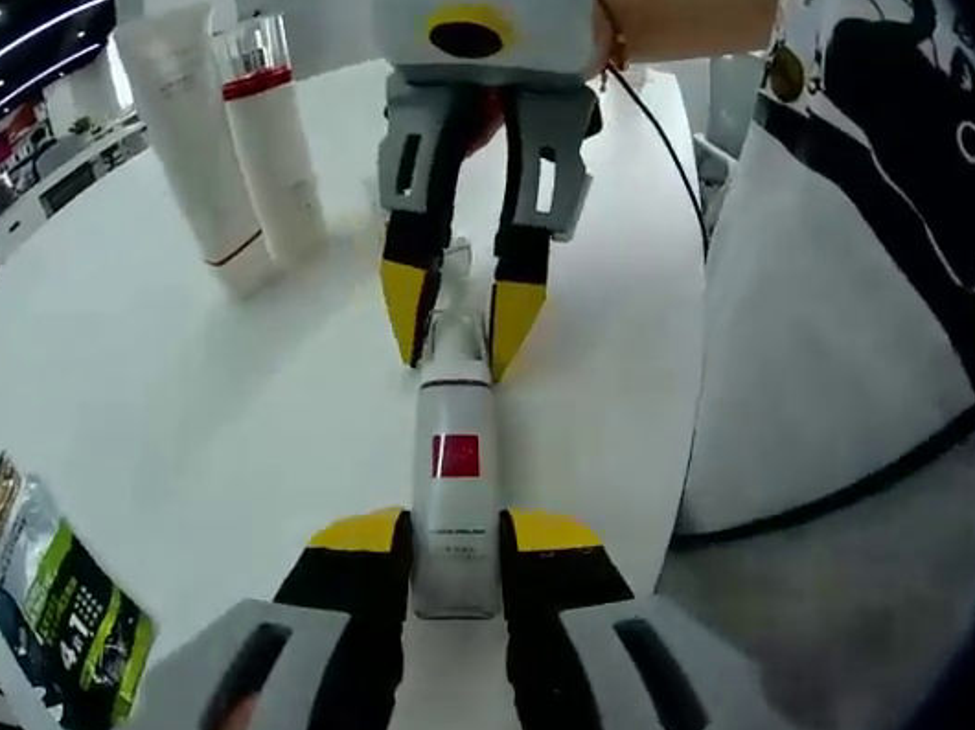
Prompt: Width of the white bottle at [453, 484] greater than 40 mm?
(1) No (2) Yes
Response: 1

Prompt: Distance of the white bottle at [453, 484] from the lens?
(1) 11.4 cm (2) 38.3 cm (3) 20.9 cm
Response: 1

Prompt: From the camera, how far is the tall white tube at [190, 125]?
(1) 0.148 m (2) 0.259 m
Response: 1

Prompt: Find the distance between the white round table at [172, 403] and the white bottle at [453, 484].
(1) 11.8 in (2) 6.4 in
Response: 2

